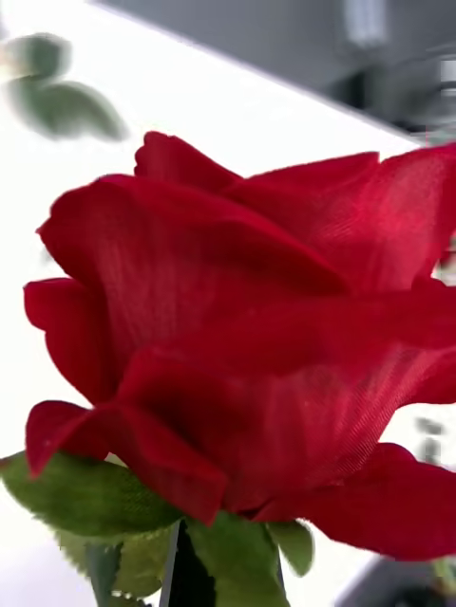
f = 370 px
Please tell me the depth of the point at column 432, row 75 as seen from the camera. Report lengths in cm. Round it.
The point at column 432, row 75 sits about 177 centimetres away.

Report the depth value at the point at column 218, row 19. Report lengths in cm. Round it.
Around 157 centimetres.

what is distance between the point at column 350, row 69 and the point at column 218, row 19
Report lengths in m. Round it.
Straight line: 1.03 metres.

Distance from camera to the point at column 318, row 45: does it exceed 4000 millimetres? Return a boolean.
False

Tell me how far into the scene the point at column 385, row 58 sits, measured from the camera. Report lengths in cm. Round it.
About 257 centimetres from the camera.

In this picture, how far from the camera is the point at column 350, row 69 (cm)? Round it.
It's roughly 222 centimetres from the lens.

